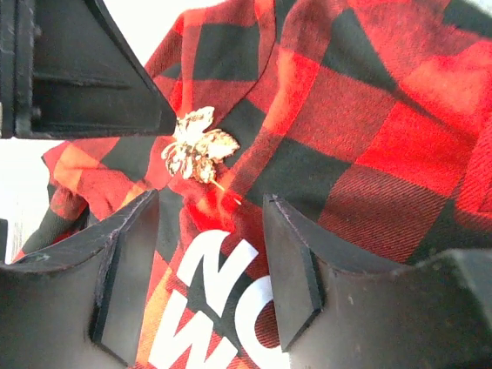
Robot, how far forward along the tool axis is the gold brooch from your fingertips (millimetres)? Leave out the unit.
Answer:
43
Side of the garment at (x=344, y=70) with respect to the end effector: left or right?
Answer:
right
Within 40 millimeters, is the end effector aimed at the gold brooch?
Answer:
yes
